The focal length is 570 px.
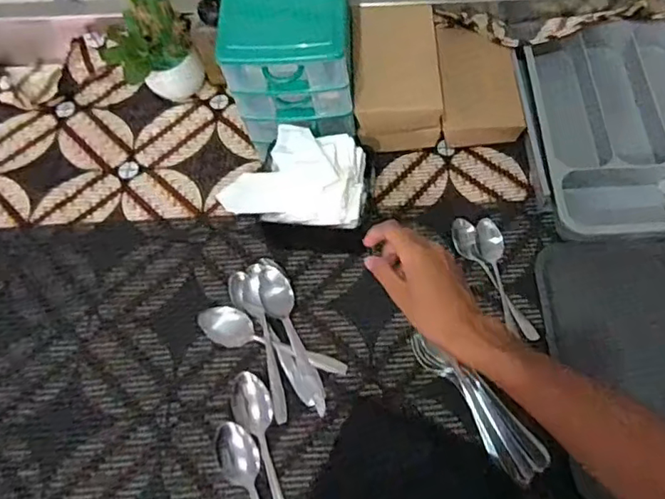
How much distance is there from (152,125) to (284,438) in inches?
18.02

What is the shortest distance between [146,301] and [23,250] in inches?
6.89

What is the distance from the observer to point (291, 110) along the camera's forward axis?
67.3cm

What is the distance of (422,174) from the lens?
0.74 metres

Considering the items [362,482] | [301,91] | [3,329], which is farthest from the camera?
[3,329]

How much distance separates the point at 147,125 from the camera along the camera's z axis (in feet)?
2.68

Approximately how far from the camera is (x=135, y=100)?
0.84 meters

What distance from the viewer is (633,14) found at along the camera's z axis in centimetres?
73.3

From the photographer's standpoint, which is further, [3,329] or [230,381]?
[3,329]

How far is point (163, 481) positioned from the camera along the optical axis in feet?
2.05

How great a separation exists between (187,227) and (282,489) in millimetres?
323

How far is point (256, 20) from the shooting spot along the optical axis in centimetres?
69.3

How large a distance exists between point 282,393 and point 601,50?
62.2 cm

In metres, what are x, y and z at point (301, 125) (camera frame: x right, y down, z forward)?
(-0.034, -0.151, 0.684)

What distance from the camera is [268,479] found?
0.61m

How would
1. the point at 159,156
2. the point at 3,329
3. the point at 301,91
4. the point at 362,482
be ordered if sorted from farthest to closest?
the point at 159,156, the point at 3,329, the point at 301,91, the point at 362,482

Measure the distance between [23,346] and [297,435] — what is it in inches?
12.70

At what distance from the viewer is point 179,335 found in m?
0.68

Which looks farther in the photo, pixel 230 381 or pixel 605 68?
pixel 605 68

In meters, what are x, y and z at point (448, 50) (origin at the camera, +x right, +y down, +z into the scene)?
(0.165, -0.282, 0.759)

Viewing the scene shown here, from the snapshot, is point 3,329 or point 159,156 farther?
point 159,156

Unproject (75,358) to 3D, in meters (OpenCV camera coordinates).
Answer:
(-0.271, 0.113, 0.690)

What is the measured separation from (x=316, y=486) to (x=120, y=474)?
0.693 feet
